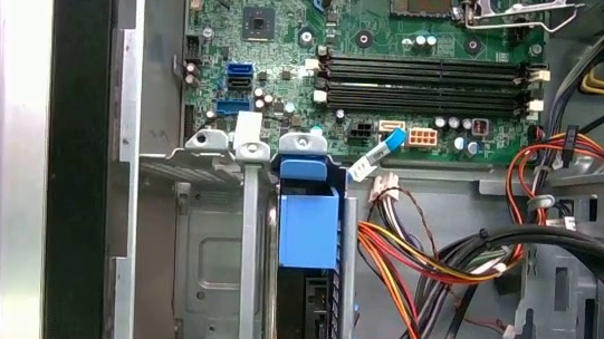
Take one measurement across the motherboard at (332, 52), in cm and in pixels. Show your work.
Physical size ≈ 24.5 cm
Edges: (184, 52), (542, 52)
Size in the image = 542 - 184 = 358 px
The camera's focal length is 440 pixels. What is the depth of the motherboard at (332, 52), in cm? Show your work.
Distance = focal length · physical size / size in the image = 440 · 24.5 / 358 = 30.1 cm
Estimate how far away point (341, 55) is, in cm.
29.4
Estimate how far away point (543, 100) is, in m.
0.31
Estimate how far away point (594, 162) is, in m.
0.27
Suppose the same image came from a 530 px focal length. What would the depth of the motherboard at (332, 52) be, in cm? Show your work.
Distance = focal length · physical size / size in the image = 530 · 24.5 / 358 = 36.3 cm
